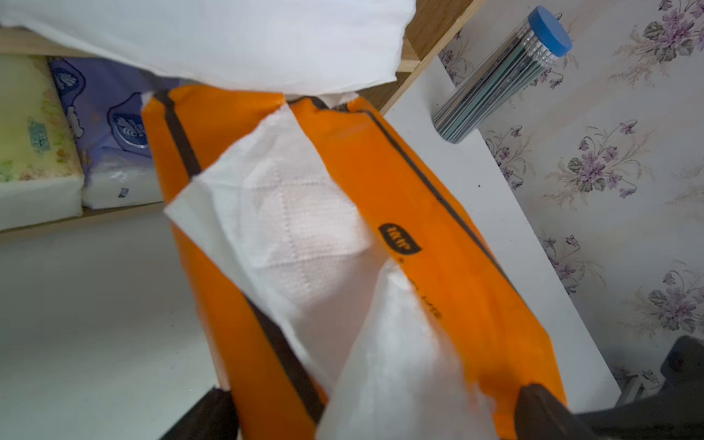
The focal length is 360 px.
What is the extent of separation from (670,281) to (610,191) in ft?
0.51

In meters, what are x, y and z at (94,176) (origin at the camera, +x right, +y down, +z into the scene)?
(-0.150, -0.025, 0.223)

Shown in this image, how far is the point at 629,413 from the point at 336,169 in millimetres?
121

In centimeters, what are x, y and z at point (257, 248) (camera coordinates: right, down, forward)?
(-2.6, 0.7, 10.4)

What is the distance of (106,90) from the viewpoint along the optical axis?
243mm

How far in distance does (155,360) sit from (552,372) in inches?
9.89

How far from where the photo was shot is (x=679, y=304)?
0.53m

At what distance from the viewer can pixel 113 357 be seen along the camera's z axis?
251mm

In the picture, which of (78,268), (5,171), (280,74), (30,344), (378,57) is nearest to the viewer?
(280,74)

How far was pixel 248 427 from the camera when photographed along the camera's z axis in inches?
3.53

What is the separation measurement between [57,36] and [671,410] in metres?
0.20

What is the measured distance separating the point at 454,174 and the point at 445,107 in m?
0.10

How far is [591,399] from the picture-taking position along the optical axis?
49.5 cm

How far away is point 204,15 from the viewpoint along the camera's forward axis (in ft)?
0.34

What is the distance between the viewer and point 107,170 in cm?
22.7

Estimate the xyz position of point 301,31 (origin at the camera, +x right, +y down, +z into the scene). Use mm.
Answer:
(-17, -62, 125)

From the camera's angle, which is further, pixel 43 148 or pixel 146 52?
pixel 43 148

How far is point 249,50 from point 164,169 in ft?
0.15

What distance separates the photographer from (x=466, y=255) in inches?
5.02

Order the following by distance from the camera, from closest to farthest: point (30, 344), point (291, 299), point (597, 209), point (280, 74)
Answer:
1. point (291, 299)
2. point (280, 74)
3. point (30, 344)
4. point (597, 209)

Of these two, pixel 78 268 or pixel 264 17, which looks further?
pixel 78 268

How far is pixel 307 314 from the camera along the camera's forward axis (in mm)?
98

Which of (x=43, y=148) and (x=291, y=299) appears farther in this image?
(x=43, y=148)
